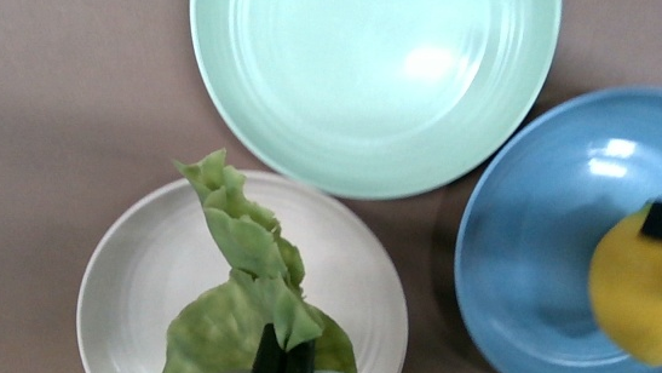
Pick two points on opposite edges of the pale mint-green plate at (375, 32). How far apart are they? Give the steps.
Actual span: about 19.3 cm
Edge pixels: (195, 46), (554, 46)
Span in pixels = 554 - 195 = 359 px
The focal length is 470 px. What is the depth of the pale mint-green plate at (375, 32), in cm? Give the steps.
Distance = focal length * actual span / span in pixels = 470 * 19.3 / 359 = 25.3 cm
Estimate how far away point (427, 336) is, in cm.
30.8
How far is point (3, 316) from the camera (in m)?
0.303
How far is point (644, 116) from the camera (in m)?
0.269
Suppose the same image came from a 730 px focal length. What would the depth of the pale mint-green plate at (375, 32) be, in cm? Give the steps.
Distance = focal length * actual span / span in pixels = 730 * 19.3 / 359 = 39.2 cm
